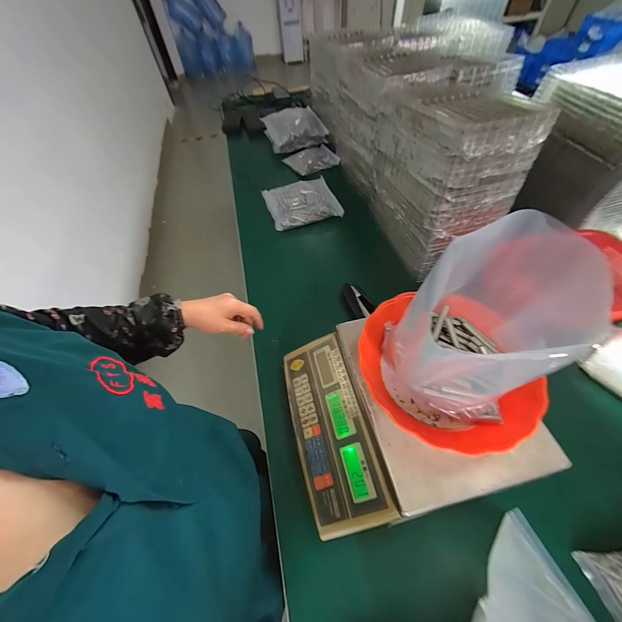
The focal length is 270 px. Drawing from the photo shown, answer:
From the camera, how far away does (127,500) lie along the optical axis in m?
0.157

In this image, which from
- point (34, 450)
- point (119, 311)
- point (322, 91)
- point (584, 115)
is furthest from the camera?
point (322, 91)

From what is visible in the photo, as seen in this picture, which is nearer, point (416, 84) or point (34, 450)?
point (34, 450)

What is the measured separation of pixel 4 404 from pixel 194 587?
0.160m

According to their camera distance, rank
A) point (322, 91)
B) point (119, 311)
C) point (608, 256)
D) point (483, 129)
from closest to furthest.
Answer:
point (119, 311)
point (483, 129)
point (608, 256)
point (322, 91)

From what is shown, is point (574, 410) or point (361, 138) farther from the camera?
point (361, 138)

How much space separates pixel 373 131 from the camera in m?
0.651

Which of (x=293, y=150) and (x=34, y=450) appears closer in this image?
(x=34, y=450)

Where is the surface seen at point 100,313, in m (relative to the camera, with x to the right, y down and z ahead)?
(-0.274, 0.004, 0.352)

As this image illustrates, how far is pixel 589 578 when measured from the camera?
328mm

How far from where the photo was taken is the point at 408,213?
1.888ft

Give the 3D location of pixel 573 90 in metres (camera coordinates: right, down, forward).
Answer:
(0.544, -0.458, 0.562)

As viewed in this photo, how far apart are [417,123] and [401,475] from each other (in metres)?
0.550

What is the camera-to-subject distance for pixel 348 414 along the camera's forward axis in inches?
14.91

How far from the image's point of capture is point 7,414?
134mm

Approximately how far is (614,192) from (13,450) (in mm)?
905

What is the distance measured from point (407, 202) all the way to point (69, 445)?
623mm

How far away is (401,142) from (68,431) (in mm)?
659

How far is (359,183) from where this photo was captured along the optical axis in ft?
2.713

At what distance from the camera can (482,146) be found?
16.34 inches

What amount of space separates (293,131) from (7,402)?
1063 mm

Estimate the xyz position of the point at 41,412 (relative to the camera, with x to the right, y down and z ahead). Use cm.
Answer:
(-14.4, 5.4, 14.4)

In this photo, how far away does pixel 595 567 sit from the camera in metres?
0.330
